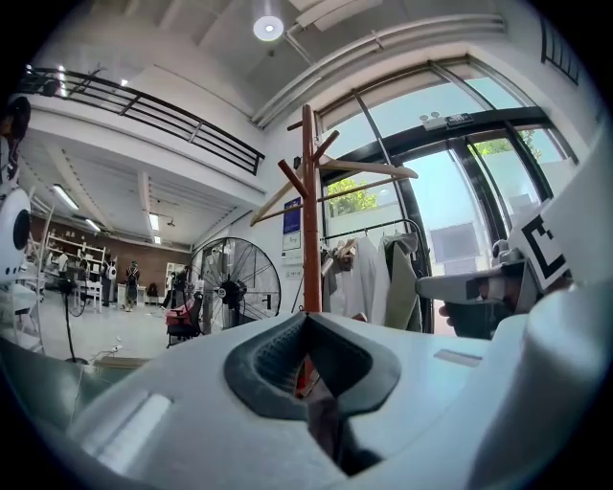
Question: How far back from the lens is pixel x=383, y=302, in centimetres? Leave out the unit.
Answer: 69.8

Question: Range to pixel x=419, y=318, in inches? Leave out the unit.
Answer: 23.8

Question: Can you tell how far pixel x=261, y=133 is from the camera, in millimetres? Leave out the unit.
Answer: 2897

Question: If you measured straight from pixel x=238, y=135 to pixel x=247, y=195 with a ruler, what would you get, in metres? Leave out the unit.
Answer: 1.518

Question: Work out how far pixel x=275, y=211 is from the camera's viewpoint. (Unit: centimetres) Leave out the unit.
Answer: 202.0

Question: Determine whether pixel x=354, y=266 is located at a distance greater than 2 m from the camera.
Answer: No

